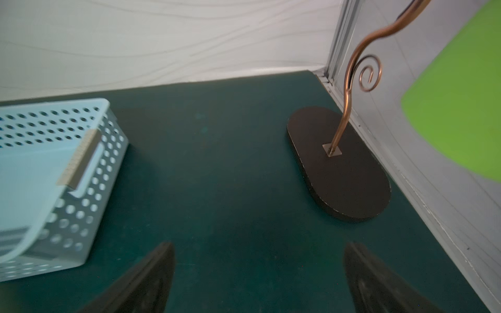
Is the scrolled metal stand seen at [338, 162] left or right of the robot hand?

Right.

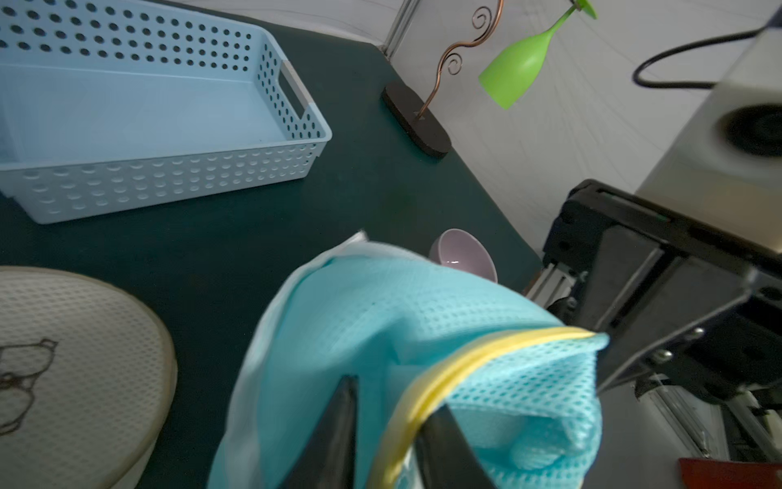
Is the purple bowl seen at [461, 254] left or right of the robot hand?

Right.

